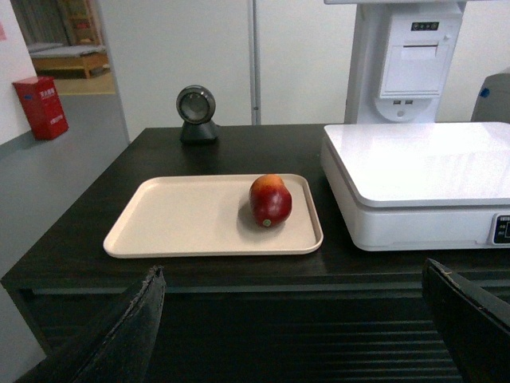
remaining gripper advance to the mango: 31.5 cm
